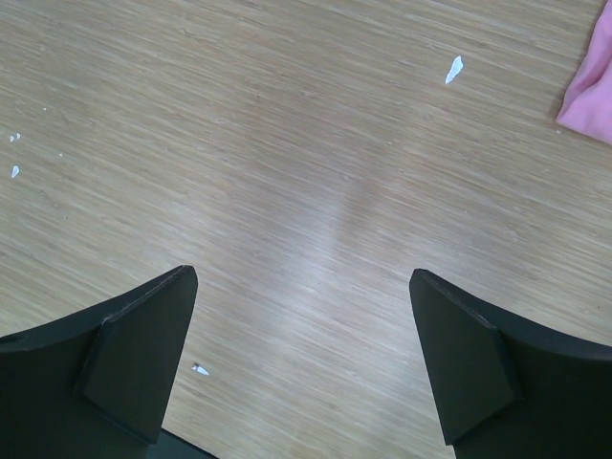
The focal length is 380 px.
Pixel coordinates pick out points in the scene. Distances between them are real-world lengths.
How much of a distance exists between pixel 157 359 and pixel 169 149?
0.365m

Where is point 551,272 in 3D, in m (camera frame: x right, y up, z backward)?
(0.244, -0.043, -0.371)

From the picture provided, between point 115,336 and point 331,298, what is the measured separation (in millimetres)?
337

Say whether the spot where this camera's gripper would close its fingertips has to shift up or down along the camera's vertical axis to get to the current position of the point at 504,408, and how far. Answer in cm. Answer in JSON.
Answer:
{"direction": "down", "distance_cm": 2.0}

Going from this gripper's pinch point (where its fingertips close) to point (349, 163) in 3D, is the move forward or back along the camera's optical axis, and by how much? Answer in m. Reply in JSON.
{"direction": "forward", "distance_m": 0.249}

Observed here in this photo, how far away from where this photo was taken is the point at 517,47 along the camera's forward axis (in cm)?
36.2

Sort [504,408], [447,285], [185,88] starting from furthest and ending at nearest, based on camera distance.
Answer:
[185,88]
[447,285]
[504,408]

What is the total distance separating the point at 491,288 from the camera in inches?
15.07

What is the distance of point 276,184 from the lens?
16.30 inches

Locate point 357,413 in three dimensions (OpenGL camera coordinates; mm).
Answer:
(56, -207, -418)

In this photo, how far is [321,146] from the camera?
40.2 centimetres

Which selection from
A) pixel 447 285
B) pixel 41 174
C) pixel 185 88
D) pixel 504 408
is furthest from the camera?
pixel 41 174

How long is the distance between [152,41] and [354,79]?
0.238 metres

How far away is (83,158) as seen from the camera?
1.487 ft

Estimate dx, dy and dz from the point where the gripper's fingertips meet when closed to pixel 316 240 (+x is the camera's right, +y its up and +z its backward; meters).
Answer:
(0.012, 0.005, -0.262)

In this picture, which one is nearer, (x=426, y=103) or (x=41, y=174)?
(x=426, y=103)

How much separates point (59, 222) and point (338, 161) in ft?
1.170

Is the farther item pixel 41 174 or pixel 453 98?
pixel 41 174

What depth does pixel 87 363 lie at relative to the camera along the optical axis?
7.7 centimetres

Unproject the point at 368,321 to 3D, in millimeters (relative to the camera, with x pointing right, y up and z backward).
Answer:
(67, -101, -408)

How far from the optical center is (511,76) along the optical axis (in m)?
0.365

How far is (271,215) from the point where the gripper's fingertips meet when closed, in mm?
273

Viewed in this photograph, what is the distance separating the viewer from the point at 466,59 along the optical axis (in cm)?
37.1

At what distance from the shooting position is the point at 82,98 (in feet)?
1.467

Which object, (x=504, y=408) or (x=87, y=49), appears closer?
(x=504, y=408)

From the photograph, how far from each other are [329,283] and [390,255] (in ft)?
0.239

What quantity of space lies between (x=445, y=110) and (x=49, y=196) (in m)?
0.479
